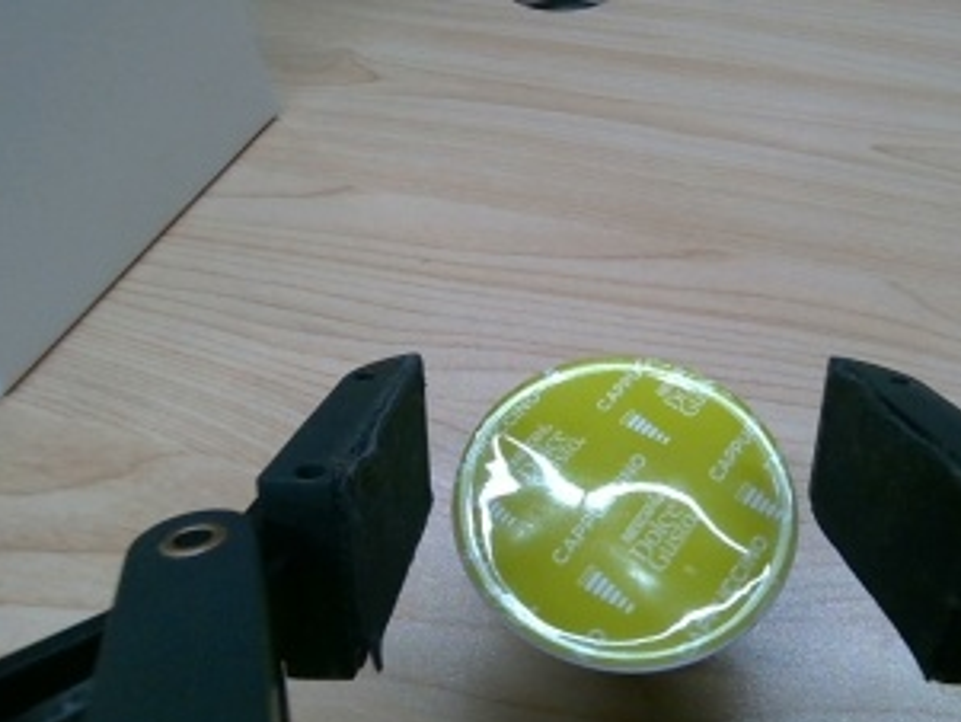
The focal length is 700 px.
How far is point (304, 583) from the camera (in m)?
0.072
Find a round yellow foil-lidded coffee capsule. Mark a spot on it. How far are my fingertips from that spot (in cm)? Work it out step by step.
Where the fingertips would meet: pixel (618, 423), depth ≈ 11.2 cm
Round yellow foil-lidded coffee capsule: pixel (624, 503), depth ≈ 9.1 cm
Ahead = object depth − fingertip depth = 9.1 − 11.2 = -2.1 cm
Right of the fingertips ≈ -0.1 cm
Down from the fingertips ≈ 0.9 cm
Straight-line distance = √(ahead² + right² + down²) = √((-2.1)² + (-0.1)² + 0.9²) = 2.3 cm
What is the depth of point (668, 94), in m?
0.241
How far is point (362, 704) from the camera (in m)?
0.124
